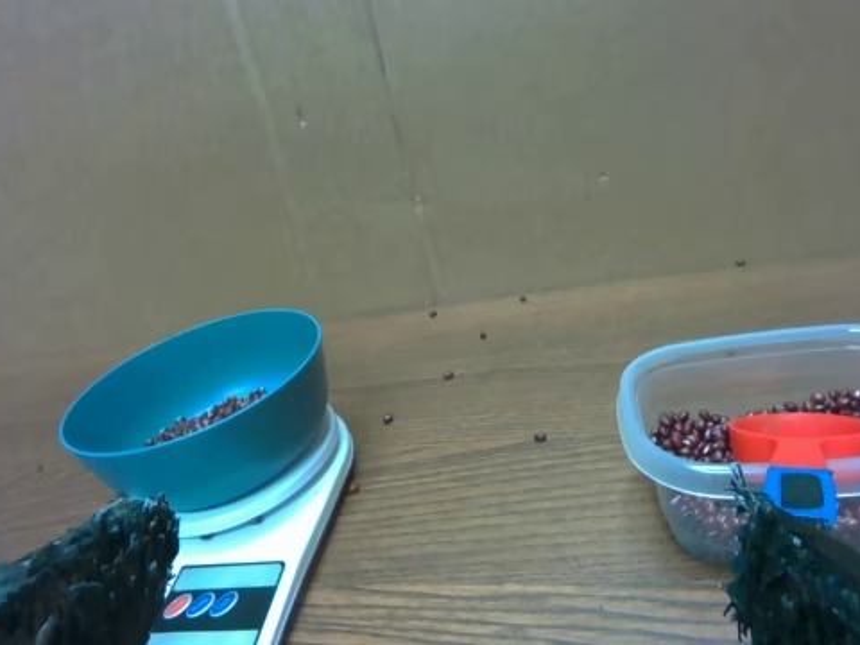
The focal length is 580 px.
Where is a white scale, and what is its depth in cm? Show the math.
Location: (248, 540)
Endpoints: (202, 511), (314, 556)
Size in pixels = √((314 − 202)² + (556 − 511)²) = 121 px
Actual size ≈ 7.2 cm
Distance from the camera = focal length × actual size ÷ size in pixels = 580 × 7.2 ÷ 121 = 34.5 cm
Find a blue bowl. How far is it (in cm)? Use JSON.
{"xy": [253, 350], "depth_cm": 45.4}
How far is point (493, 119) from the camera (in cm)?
56.0
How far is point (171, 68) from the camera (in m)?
0.589
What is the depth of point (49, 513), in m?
0.451
